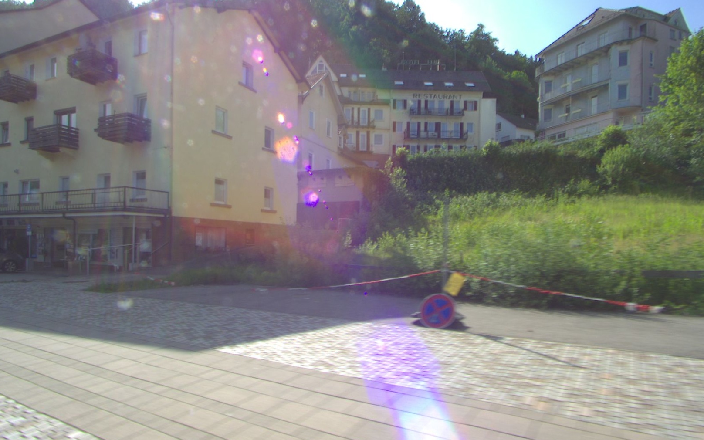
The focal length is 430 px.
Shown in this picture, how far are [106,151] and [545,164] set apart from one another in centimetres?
3257

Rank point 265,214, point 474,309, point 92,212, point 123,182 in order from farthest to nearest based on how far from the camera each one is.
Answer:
point 265,214 → point 123,182 → point 92,212 → point 474,309

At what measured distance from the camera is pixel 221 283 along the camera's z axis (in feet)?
48.3

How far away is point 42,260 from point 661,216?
3437 centimetres

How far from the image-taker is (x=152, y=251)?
813 inches

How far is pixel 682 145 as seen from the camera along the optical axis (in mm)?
30507

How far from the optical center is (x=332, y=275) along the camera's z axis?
44.5ft

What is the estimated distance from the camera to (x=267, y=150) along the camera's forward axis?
27.1 m

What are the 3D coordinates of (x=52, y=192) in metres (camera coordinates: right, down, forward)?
(-17.37, -1.52, 24.43)

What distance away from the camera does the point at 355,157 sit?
4779 centimetres

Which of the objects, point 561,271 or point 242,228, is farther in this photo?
point 242,228

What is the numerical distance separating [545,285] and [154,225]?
58.5ft

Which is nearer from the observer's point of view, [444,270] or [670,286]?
[670,286]

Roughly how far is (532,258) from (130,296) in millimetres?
9989

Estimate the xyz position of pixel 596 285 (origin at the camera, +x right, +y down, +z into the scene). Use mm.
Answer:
(5590, 1442, 9905)

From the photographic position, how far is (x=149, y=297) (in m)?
10.4

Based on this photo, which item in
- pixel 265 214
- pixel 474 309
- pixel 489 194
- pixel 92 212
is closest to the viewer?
pixel 474 309

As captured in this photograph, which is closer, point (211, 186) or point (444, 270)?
point (444, 270)

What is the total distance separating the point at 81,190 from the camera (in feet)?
64.0

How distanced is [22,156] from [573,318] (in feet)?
101

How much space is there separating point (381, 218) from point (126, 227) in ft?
48.1

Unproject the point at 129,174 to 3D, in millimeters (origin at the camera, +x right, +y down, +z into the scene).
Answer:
(-11376, -2249, 21672)

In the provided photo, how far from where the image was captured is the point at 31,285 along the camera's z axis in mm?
12705
